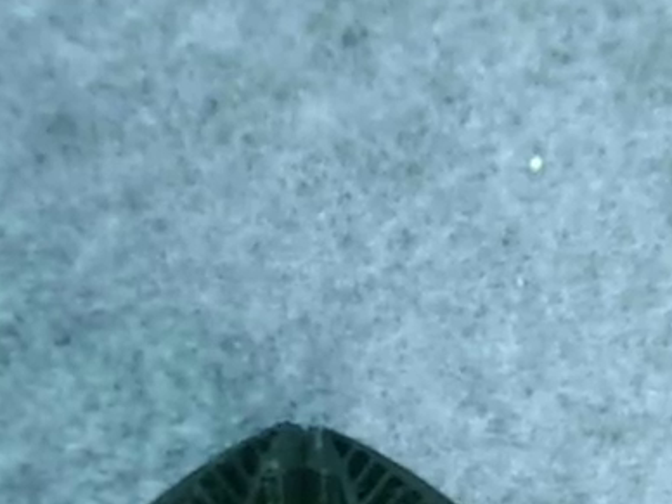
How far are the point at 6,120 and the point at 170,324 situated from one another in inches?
1.35

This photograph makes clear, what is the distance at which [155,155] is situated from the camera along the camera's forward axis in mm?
108

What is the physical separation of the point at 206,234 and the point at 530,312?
48 millimetres

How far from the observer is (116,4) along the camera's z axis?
0.343 ft

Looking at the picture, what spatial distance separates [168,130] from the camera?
0.352 feet

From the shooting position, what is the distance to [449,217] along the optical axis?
11.0cm

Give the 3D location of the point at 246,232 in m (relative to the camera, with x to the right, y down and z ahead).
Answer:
(-0.012, -0.003, 0.110)

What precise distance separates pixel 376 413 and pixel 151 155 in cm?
4.8

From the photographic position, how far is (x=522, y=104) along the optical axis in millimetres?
107

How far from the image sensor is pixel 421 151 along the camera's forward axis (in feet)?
0.35

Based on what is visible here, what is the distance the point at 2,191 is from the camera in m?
0.11

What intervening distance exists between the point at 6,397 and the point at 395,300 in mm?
56

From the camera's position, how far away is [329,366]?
11.0cm

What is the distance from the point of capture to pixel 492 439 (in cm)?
11.4

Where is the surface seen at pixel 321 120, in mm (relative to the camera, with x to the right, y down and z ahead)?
(-2, -18, 107)

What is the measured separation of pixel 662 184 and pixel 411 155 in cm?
3.6

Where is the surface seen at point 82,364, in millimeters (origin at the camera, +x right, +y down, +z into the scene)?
(-36, 16, 111)
